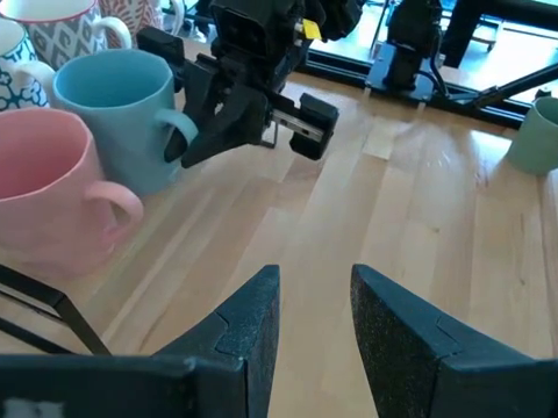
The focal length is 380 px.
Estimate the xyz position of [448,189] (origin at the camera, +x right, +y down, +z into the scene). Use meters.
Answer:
(0.265, -0.030, 0.587)

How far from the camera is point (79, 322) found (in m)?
0.265

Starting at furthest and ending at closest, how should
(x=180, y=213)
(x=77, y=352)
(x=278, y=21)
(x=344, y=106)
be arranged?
(x=344, y=106) > (x=180, y=213) > (x=77, y=352) > (x=278, y=21)

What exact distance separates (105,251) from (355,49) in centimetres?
74.3

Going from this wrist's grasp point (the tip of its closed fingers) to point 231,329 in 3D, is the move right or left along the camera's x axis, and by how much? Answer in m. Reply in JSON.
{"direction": "left", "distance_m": 0.018}

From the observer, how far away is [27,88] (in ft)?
1.006

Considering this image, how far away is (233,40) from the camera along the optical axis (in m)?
0.306

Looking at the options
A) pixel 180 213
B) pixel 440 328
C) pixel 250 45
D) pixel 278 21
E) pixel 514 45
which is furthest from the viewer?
pixel 514 45

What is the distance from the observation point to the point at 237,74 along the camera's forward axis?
1.025 feet

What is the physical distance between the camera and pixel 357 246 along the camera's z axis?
0.504 metres

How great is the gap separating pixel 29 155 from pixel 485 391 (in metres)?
0.296

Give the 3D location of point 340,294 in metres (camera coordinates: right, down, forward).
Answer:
(0.074, 0.103, 0.454)

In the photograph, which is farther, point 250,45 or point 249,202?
point 249,202

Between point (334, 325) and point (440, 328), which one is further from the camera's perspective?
point (334, 325)

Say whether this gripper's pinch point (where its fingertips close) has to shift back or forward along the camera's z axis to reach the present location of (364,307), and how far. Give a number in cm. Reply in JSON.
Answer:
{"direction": "back", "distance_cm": 1.8}

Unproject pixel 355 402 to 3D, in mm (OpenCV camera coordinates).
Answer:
(77, 196, 376)

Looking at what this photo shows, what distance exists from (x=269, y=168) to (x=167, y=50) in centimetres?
29.2

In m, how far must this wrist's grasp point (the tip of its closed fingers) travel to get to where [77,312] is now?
0.218

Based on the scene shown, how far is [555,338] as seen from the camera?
43.5 cm

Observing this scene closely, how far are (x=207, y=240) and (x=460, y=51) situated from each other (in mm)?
979

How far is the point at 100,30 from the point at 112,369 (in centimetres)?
40.6

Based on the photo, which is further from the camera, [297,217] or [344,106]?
[344,106]

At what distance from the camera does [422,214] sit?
55.0 centimetres

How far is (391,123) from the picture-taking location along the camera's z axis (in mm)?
693

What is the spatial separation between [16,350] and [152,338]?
0.454 ft

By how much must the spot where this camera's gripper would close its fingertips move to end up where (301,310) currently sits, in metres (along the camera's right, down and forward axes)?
(0.016, 0.098, 0.328)

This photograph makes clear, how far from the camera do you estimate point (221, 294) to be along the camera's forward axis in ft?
1.455
